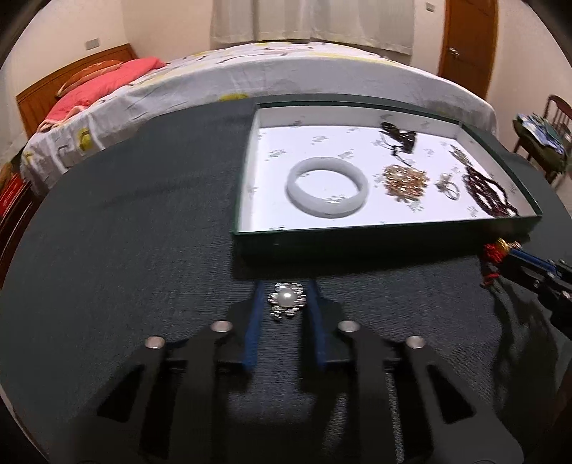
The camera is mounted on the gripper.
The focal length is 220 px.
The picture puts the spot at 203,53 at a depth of 117.4 centimetres.
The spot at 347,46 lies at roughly 117.8 centimetres from the camera.
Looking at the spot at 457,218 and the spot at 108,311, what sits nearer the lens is the spot at 108,311.
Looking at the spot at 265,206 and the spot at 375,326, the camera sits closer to the spot at 375,326.
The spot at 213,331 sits 7.4 centimetres from the camera.
